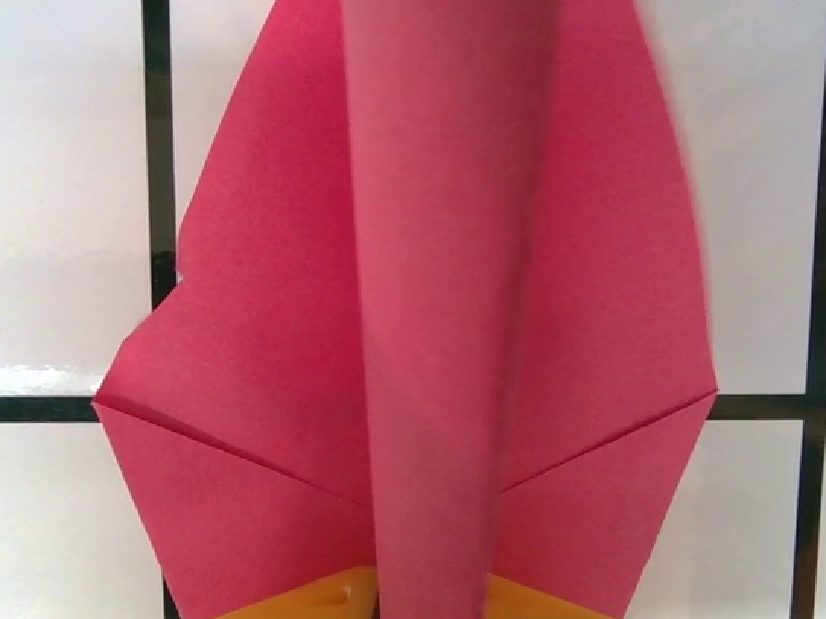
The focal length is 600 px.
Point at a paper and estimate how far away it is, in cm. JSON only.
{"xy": [438, 338], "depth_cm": 8.6}
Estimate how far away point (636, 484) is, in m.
0.091
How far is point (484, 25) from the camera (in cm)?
8.3
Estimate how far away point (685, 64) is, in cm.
8.8
